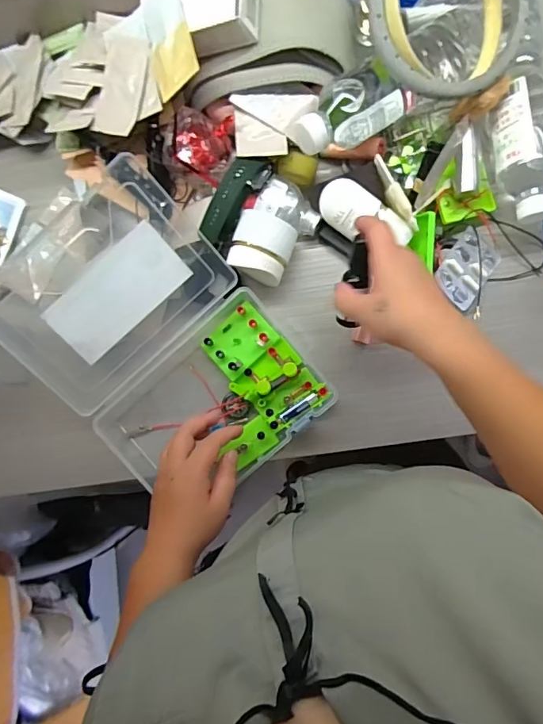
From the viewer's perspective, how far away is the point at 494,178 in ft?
1.643

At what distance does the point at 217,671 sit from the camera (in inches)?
9.22

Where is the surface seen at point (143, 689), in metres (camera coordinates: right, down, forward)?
(-0.069, 0.179, 0.240)

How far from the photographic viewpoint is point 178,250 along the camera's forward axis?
20.78 inches

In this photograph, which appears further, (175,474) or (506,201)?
(506,201)

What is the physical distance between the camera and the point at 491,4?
0.467 metres

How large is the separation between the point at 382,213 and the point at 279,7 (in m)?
0.203

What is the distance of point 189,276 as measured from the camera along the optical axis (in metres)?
0.513

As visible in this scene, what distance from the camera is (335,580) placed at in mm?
235

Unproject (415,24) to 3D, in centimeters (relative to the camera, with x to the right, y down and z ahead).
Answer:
(16.0, -36.6, 53.7)

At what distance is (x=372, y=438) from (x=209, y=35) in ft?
1.417

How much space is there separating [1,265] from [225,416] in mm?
311

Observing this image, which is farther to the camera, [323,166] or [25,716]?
[25,716]

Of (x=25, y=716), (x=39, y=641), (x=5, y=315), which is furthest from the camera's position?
(x=39, y=641)

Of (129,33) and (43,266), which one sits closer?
(129,33)

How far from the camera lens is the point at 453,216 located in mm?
499

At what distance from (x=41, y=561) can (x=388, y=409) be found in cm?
89.3

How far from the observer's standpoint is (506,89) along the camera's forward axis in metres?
0.463

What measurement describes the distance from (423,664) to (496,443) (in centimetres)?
21.8

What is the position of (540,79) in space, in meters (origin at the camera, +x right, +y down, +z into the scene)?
(0.260, -0.270, 0.459)

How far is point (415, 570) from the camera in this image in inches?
8.38

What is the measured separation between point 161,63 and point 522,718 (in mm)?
551

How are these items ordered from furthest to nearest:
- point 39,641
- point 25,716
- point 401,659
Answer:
point 39,641 > point 25,716 > point 401,659
